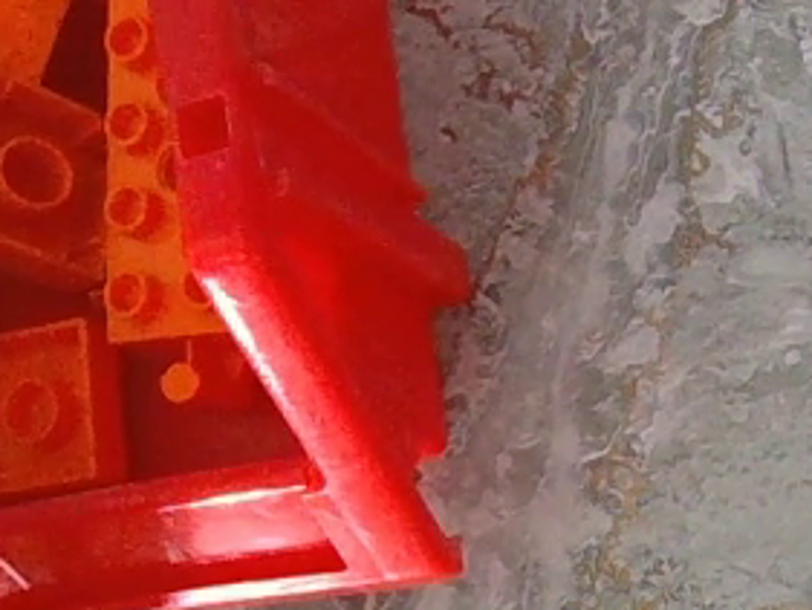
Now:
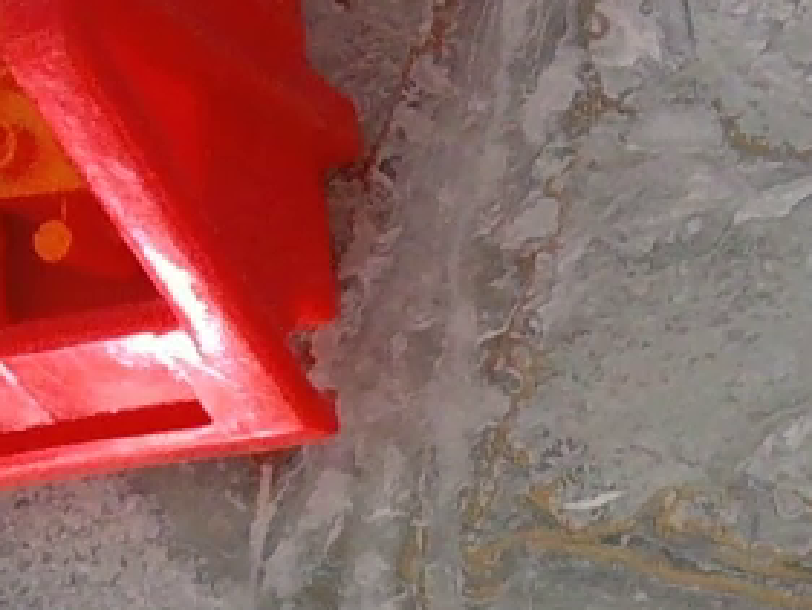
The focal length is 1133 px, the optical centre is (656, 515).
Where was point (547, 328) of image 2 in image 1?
[648, 451]
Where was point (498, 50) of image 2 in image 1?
[601, 184]
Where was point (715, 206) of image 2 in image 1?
out of view
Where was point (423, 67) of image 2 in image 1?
[527, 198]
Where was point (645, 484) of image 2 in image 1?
[744, 603]
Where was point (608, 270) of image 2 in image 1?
[708, 397]
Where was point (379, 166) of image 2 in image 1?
[485, 291]
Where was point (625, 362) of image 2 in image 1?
[725, 486]
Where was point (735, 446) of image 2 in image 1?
out of view
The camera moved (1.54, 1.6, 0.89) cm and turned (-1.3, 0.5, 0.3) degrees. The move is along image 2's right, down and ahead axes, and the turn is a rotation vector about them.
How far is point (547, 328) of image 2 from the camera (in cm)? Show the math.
In image 1: (648, 451)
Lens distortion: small
Without the rotation = (648, 451) rotated by (1.3, -0.5, -0.3) degrees = (638, 425)
Disparity in y = 425 − 328 = 97 px
Pixels from centre = 425 − 515 = -90 px
Depth = (focal length × move down − pixels from centre × move ahead) ÷ disparity = (1133 × 1.6 − (-90) × 0.89) ÷ 97 = (1812.8 − (-80.1)) ÷ 97 = 1892.9 ÷ 97 = 19.5 cm
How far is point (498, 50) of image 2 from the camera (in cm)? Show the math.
In image 1: (601, 184)
Lens distortion: small
Without the rotation = (601, 184) rotated by (1.3, -0.5, -0.3) degrees = (589, 156)
Disparity in y = 156 − 50 = 106 px
Pixels from centre = 156 − 515 = -359 px
Depth = (focal length × move down − pixels from centre × move ahead) ÷ disparity = (1133 × 1.6 − (-359) × 0.89) ÷ 106 = (1812.8 − (-319.51)) ÷ 106 = 2132.31 ÷ 106 = 20.1 cm
